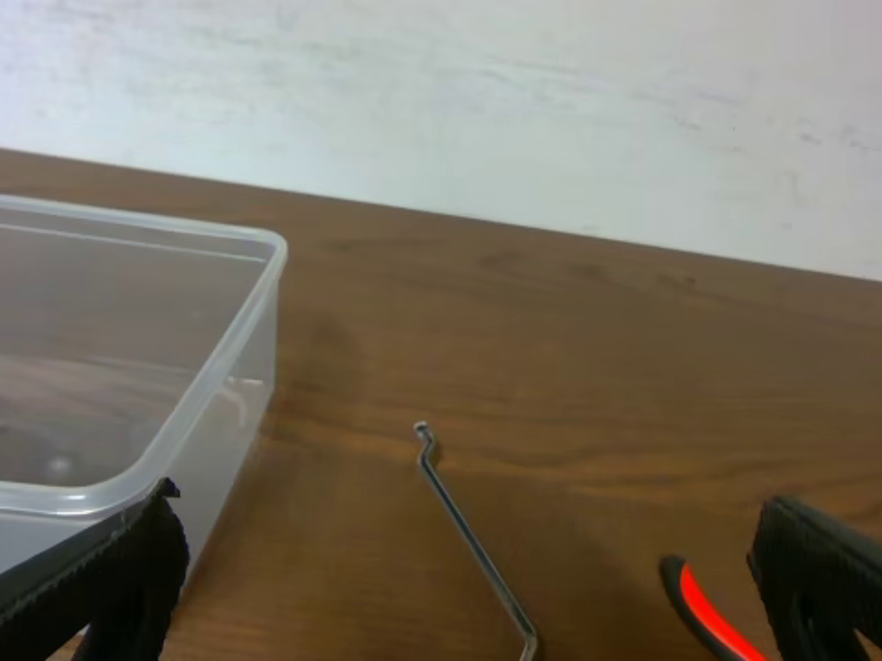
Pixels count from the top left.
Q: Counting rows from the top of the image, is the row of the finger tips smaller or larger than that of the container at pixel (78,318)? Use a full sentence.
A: The row number is larger for the finger tips.
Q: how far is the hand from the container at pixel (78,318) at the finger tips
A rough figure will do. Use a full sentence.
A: From the fingertips, the distance to the container comes to 33 cm.
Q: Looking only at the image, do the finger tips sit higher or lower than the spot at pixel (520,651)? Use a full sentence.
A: In the image, the finger tips appear higher than the spot at pixel (520,651).
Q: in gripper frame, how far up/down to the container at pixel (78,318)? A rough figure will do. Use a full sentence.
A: The gripper's vertical error to the container at pixel (78,318), expressed in its own frame, is 7 cm down.
